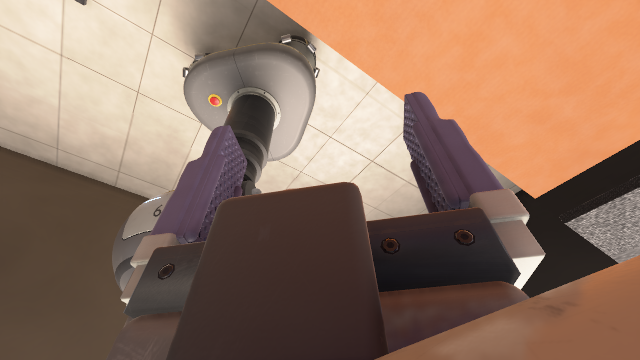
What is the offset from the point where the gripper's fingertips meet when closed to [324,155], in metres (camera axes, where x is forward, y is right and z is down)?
(1.347, 0.026, -0.107)

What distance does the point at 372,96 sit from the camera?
1.27 metres

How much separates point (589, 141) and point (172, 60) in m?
1.38

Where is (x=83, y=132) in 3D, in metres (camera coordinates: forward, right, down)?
(1.377, -1.196, -0.240)

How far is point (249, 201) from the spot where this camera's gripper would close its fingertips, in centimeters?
10.5

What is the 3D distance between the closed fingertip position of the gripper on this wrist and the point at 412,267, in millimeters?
107

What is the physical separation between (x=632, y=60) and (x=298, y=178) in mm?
1344

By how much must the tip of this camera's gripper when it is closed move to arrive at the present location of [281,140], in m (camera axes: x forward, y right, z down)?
(0.960, -0.157, -0.134)

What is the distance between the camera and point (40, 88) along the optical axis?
47.90 inches

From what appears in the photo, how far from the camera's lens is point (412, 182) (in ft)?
5.43

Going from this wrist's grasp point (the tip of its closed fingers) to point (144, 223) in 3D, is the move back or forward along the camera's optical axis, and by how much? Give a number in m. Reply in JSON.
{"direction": "forward", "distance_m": 0.290}

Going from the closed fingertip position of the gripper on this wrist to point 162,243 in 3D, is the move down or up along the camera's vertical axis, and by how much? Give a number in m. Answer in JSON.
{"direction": "down", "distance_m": 0.050}

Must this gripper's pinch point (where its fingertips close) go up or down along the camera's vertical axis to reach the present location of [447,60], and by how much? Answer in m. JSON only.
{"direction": "up", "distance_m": 0.172}

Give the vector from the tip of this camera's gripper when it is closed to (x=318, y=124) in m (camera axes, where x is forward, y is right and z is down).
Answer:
(1.211, -0.007, -0.251)

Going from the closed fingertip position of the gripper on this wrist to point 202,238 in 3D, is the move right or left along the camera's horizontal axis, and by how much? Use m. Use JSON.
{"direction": "left", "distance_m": 0.046}

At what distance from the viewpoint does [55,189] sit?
57.01 inches

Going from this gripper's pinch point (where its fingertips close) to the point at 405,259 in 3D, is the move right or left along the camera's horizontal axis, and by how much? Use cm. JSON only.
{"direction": "right", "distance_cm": 2.1}

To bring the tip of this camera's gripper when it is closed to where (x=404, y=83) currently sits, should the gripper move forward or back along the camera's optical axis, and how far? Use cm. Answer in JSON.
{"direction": "forward", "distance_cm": 32.6}

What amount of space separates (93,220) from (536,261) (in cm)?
189.4

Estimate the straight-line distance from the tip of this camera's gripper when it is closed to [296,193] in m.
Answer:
0.10
